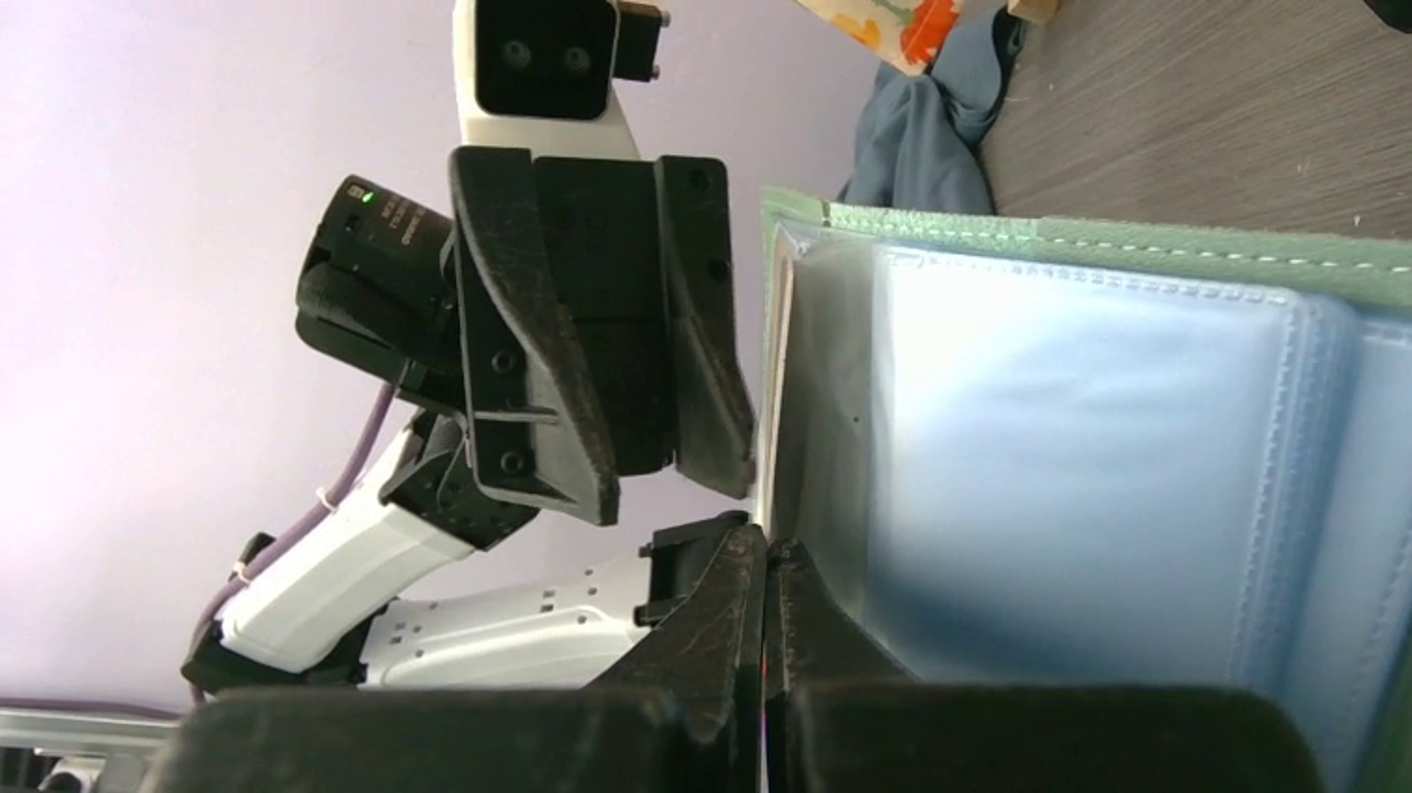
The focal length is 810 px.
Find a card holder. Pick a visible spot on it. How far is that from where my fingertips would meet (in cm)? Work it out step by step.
Where the fingertips would meet: pixel (766, 557), depth ≈ 14.9 cm
Card holder: pixel (1109, 406), depth ≈ 10.5 cm
Forward = object depth - fingertip depth = 10.5 - 14.9 = -4.4 cm
Right of the fingertips ≈ 4.5 cm
Down from the fingertips ≈ -2.5 cm
Total distance = √(forward² + right² + down²) = √((-4.4)² + 4.5² + (-2.5)²) = 6.8 cm
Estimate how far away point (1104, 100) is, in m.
0.380
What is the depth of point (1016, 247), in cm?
11.3
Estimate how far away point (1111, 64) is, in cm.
37.8
